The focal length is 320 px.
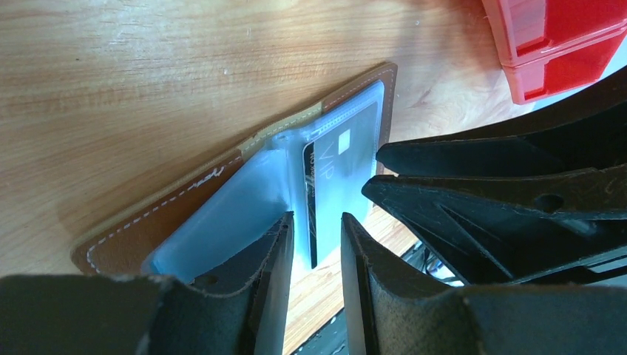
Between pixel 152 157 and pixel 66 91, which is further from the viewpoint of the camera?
pixel 152 157

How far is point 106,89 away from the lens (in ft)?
0.262

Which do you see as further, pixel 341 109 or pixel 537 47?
pixel 537 47

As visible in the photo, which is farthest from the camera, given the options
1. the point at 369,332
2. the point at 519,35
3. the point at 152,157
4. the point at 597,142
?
the point at 519,35

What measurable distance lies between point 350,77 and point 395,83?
4.5 centimetres

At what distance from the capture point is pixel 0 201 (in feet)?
0.244

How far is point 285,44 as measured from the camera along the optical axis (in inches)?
4.47

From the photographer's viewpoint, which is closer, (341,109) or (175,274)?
(175,274)

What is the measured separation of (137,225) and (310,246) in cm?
9.3

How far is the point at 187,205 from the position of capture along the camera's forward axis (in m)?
0.115

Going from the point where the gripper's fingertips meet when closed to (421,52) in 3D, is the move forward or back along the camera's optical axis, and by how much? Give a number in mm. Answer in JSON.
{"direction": "forward", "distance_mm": 40}

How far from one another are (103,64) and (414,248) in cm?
39.0

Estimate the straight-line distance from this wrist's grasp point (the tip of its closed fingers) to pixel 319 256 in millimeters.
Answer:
43

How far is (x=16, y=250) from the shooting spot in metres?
0.082

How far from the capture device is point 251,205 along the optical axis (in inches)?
5.17

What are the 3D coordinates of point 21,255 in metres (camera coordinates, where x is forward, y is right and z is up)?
(0.083, -0.078, -0.020)

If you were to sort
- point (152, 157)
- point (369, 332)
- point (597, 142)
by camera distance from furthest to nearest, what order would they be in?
point (597, 142), point (152, 157), point (369, 332)

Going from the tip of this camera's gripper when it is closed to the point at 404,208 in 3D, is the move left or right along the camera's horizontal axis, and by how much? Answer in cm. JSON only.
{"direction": "right", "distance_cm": 4.4}

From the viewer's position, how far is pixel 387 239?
1.014ft

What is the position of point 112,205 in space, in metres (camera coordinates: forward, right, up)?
(0.095, -0.062, -0.008)

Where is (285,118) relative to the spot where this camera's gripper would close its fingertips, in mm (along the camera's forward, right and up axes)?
(-19, -12, 43)

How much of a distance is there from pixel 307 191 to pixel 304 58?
2.31 inches

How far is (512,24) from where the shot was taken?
0.587ft

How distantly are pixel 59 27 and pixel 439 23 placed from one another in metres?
0.186

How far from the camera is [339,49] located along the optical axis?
0.136 metres

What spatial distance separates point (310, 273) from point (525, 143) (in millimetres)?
148

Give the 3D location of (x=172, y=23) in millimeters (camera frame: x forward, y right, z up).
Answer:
(84, -39, 42)
